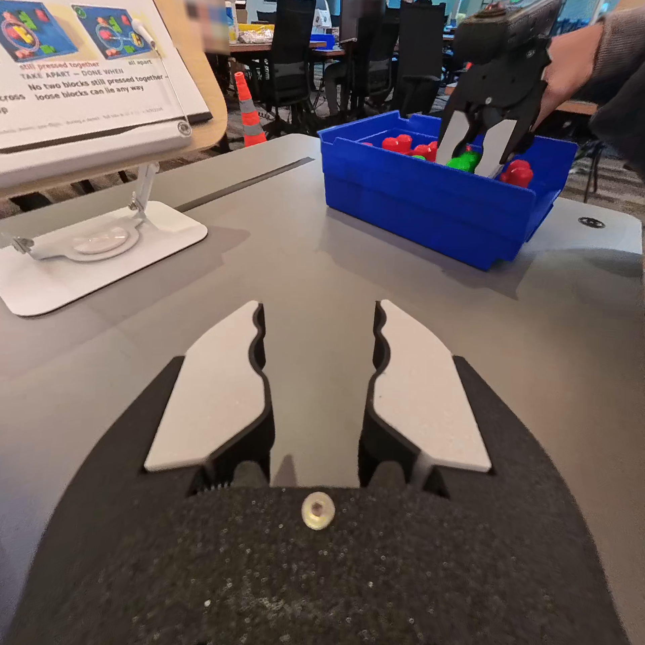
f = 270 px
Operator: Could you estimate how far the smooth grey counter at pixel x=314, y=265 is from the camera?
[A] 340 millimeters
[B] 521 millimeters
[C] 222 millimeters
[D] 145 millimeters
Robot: A
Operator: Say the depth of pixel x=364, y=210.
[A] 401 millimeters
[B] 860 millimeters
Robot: A
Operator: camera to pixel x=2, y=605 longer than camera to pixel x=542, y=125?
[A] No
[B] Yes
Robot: A
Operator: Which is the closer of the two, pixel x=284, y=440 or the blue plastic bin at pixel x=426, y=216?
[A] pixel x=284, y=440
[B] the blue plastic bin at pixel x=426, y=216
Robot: A
